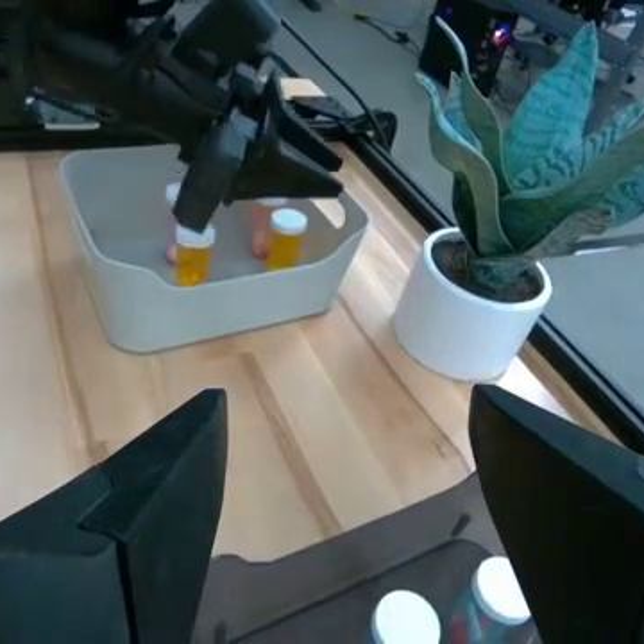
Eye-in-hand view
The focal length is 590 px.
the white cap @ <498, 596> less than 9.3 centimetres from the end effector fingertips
no
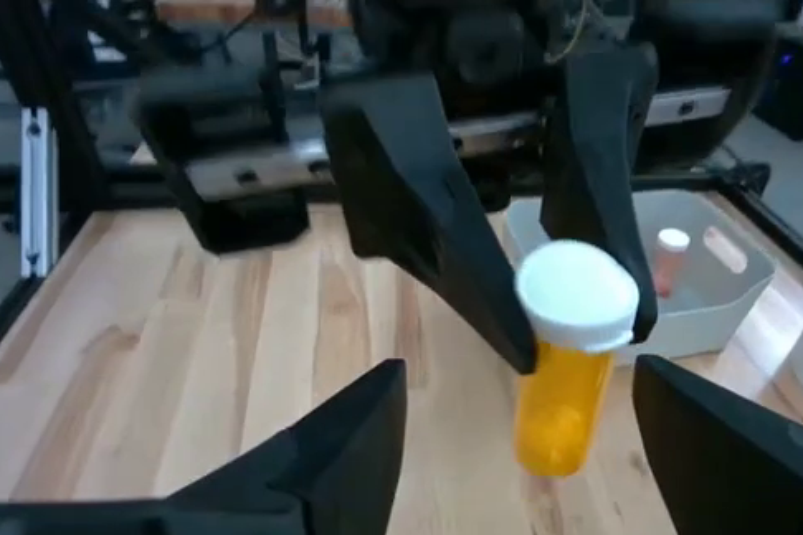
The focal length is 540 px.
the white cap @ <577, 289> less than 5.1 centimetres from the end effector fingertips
yes
